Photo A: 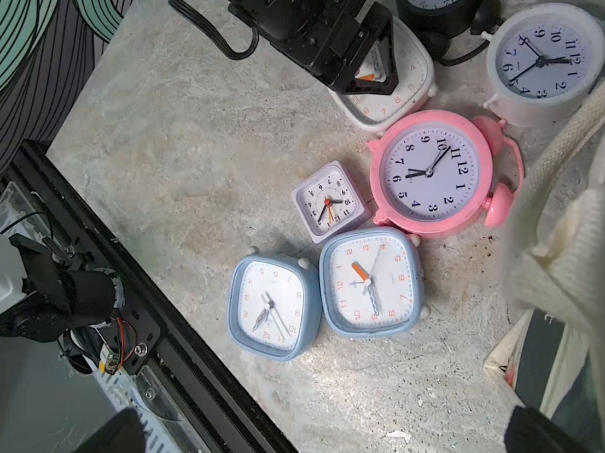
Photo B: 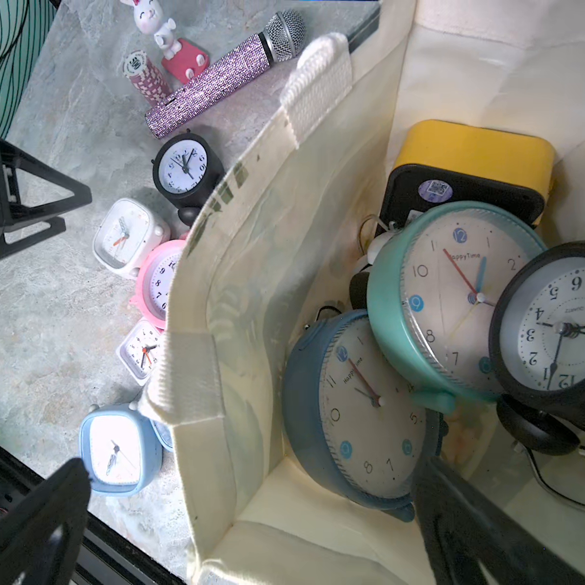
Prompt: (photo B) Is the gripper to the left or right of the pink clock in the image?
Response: Right

